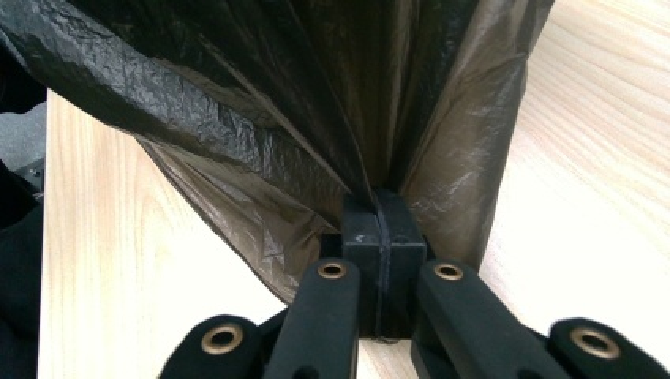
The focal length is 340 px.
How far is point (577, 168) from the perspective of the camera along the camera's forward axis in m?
0.175

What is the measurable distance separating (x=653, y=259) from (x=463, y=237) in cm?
9.1

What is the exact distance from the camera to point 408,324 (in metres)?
0.082

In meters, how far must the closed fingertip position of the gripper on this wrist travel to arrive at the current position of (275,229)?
0.051

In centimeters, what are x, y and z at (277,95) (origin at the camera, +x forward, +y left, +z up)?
(8.1, 1.3, 2.2)

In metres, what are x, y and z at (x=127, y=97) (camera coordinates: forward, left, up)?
(0.091, 0.055, 0.024)

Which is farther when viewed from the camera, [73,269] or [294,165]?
[73,269]

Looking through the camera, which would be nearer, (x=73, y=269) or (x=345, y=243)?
(x=345, y=243)

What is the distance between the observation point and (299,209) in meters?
0.131

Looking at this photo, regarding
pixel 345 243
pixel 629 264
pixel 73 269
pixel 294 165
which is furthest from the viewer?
pixel 73 269

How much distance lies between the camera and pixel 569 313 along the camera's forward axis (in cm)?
14.0

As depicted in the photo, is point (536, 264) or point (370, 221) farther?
point (536, 264)

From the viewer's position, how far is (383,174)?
0.348 feet

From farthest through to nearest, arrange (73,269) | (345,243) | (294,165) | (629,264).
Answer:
1. (73,269)
2. (629,264)
3. (294,165)
4. (345,243)

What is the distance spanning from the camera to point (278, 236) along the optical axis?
0.149m

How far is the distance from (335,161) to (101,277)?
0.173 metres

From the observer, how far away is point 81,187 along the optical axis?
0.231 metres

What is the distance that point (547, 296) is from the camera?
5.73 inches

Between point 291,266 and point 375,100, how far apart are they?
88 mm

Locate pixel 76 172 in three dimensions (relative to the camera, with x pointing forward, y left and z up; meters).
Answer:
(0.240, 0.181, 0.012)

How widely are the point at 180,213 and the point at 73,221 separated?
0.075 meters

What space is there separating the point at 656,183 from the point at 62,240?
326 mm

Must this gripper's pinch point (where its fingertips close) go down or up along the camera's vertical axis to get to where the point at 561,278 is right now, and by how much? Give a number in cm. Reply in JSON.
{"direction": "down", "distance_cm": 3.2}

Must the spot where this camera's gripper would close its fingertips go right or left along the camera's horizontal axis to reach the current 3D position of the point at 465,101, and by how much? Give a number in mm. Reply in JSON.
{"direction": "right", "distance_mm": 30}

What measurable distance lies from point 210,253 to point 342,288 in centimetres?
13.8

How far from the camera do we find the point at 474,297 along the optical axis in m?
0.063

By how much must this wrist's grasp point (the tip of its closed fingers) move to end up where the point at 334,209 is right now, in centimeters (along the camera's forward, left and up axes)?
(0.2, 0.9, 0.0)
